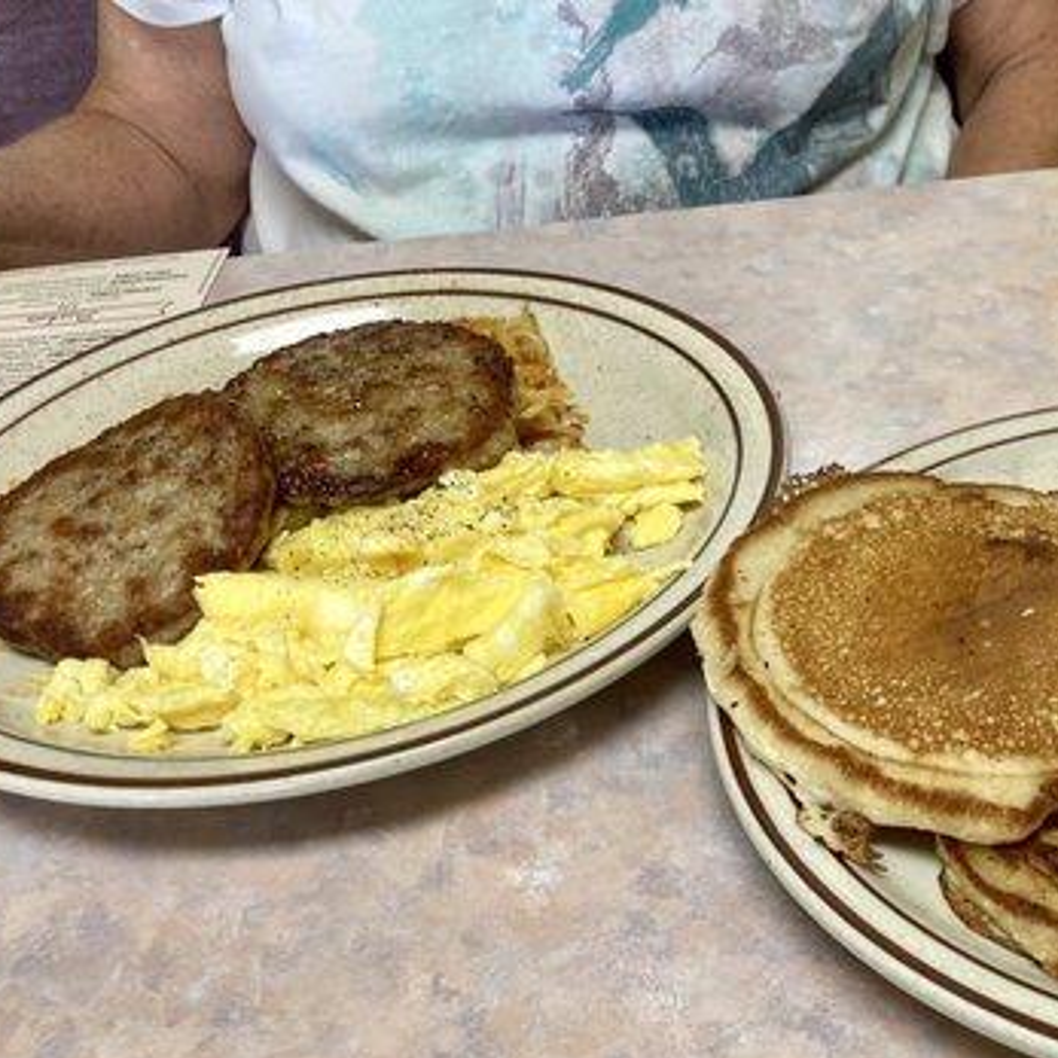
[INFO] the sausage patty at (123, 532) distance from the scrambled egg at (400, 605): 10.6 cm.
